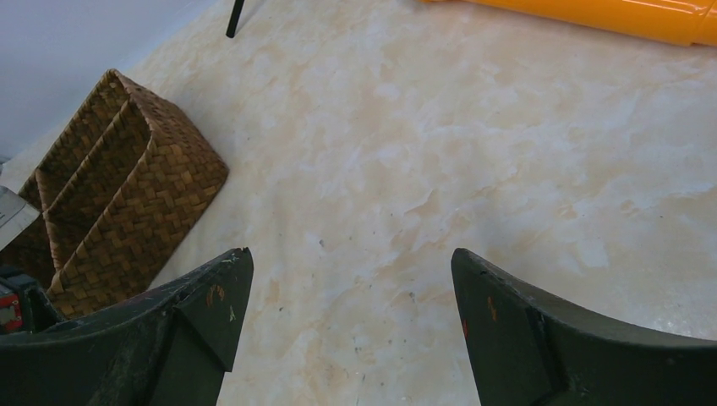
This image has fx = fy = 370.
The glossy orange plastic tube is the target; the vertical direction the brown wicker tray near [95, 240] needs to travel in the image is up.
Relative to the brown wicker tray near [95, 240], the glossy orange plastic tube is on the right in the image.
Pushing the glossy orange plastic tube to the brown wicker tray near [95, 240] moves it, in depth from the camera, farther
